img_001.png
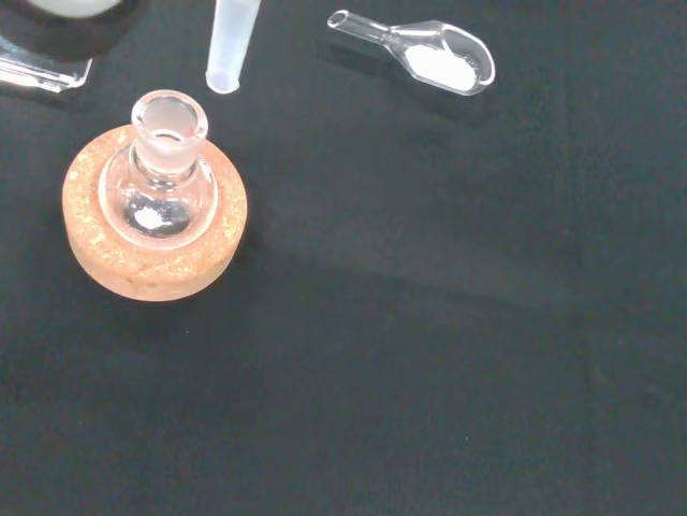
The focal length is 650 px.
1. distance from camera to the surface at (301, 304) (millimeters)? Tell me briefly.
Somewhere near 325 mm.
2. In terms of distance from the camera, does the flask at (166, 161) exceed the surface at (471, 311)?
no
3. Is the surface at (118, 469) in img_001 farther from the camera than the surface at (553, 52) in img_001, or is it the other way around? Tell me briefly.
The surface at (553, 52) in img_001 lies farther out.
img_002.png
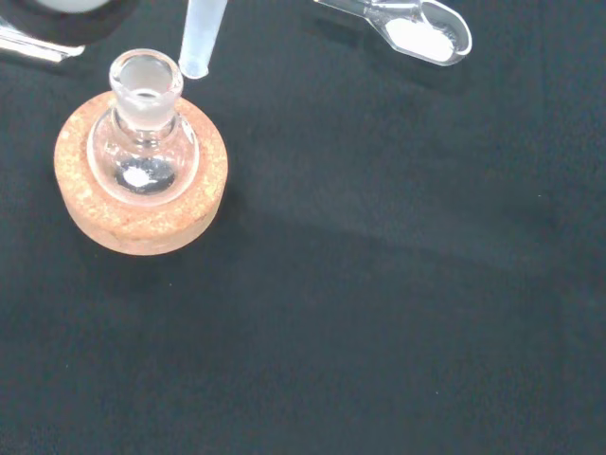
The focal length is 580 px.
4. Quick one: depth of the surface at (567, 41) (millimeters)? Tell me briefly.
The camera is 421 mm from the surface at (567, 41).
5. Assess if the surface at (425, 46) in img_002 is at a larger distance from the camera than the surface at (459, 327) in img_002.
yes
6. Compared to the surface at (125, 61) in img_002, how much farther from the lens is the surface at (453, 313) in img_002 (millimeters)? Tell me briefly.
Looks like 96 mm.
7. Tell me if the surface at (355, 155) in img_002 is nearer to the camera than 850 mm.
yes
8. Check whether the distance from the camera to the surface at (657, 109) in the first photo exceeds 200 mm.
yes
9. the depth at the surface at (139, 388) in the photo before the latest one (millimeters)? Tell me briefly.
It's roughly 287 mm from the lens.
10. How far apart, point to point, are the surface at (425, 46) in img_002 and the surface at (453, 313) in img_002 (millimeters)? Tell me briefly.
175 mm or so.
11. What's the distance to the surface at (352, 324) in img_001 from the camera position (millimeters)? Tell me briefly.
I'd say 331 mm.
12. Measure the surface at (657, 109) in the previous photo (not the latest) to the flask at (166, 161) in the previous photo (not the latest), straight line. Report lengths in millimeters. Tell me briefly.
They're about 365 mm apart.
